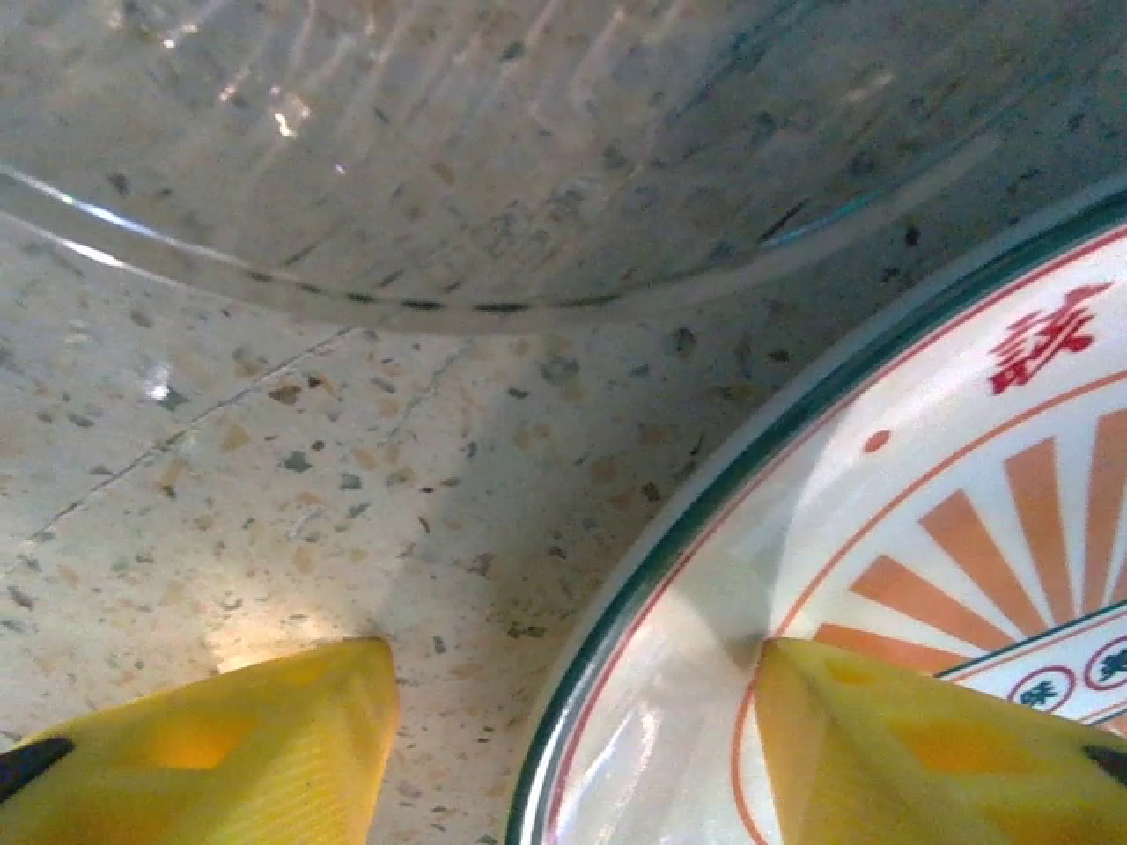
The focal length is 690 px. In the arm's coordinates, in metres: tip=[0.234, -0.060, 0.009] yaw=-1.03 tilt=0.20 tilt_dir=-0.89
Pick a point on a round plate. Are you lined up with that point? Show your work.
Round plate: at (918, 509)
Spot straight below the gripper: (572, 673)
Offset right in the image ≈ 0.044 m
Offset up in the image ≈ 0.024 m
Image right, in the arm's axes = (cos(yaw), sin(yaw)) = (cos(-1.03), sin(-1.03)) = (0.515, -0.857)
Image up, in the arm's axes = (-sin(yaw), cos(yaw)) = (0.857, 0.515)
Move = offset right × image right + offset up × image up = 0.044 × (0.515, -0.857) + 0.024 × (0.857, 0.515) = (0.043, -0.025) m
Target = tip + move = (0.234, -0.060) + (0.043, -0.025) = (0.277, -0.085) m
Length of the move = √(0.043² + (-0.025)²) = 0.050 m
Lined up (within 0.02 m)? 0.050 ≥ 0.02, so no
